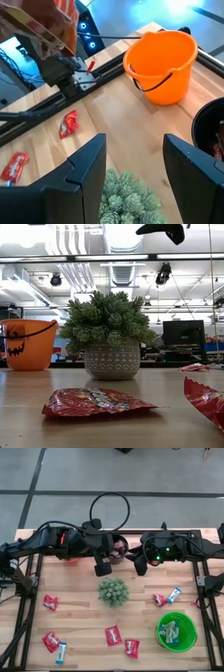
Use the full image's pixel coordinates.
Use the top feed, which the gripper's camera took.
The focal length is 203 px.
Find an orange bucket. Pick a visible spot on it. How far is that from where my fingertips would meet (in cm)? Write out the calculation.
Where the fingertips would meet: at (140, 145), depth ~ 10.9 cm
Orange bucket: at (162, 59), depth ~ 54.2 cm
Forward = object depth - fingertip depth = 54.2 - 10.9 = 43.3 cm
Right of the fingertips ~ 10.1 cm
Down from the fingertips ~ -15.6 cm
Straight-line distance = sqrt(forward**2 + right**2 + down**2) = sqrt(43.3**2 + 10.1**2 + (-15.6)**2) = 47.1 cm
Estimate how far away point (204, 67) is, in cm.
56.8
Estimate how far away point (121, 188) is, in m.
0.31
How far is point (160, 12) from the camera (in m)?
2.52
